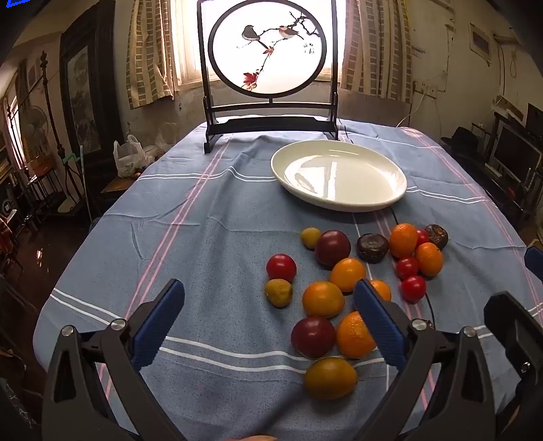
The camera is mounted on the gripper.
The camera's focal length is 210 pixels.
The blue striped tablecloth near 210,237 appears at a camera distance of 10.0 in.
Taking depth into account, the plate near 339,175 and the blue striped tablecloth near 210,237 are 10.5 in apart.
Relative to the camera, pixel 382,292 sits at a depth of 6.5 in.
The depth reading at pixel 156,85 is 33.3 in.
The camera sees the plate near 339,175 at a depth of 14.9 in.
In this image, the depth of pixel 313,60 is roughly 16.1 in.
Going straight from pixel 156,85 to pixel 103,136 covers 23.4 in.
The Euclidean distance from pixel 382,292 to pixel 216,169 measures 14.9 in.
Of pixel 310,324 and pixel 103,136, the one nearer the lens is pixel 310,324.
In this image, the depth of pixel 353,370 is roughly 4.8 in.
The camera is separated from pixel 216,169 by 16.5 in.
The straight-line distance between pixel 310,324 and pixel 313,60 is 22.4 in.
